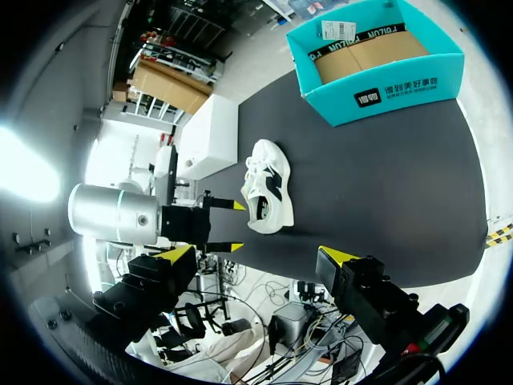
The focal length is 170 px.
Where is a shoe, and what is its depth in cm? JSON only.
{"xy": [268, 191], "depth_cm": 43.6}
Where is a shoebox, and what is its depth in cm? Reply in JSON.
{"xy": [377, 87], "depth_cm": 22.1}
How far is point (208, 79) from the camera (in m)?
2.923
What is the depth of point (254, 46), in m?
2.204
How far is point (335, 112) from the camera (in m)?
0.335
